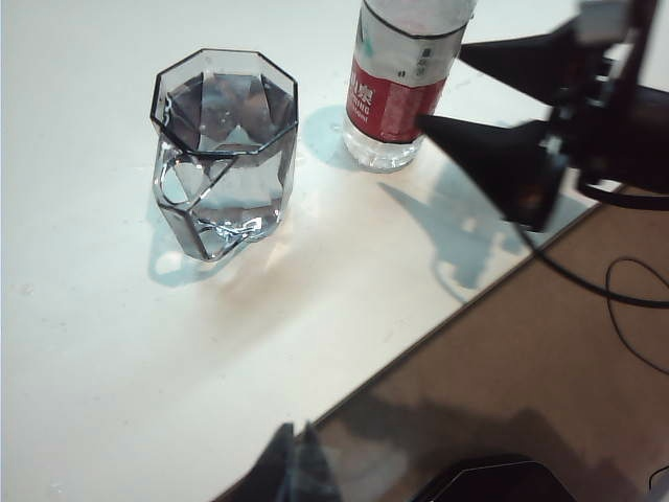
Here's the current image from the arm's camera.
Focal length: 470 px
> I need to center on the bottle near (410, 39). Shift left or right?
Right.
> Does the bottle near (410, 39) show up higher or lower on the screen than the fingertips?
Higher.
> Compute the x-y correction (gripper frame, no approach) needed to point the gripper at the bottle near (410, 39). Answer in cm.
4.6 cm right, then 5.4 cm up.
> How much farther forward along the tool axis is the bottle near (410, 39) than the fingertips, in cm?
23.6 cm.
